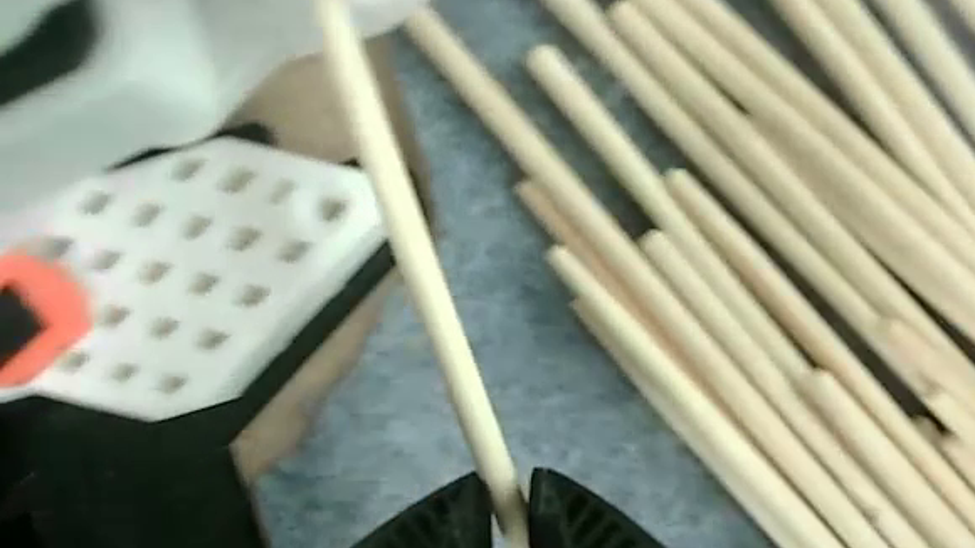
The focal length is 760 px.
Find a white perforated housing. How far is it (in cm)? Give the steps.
Position in the image: (207, 249)
Opposite edges: (147, 162), (219, 402)
Size in pixels = sqrt((219 - 147)^2 + (402 - 162)^2) = 251 px
Actual size: about 4.7 cm
Distance = focal length * actual size / size in pixels = 760 * 4.7 / 251 = 14.2 cm
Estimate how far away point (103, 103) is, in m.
0.10
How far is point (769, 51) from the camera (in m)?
0.14
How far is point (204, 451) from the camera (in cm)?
15.7
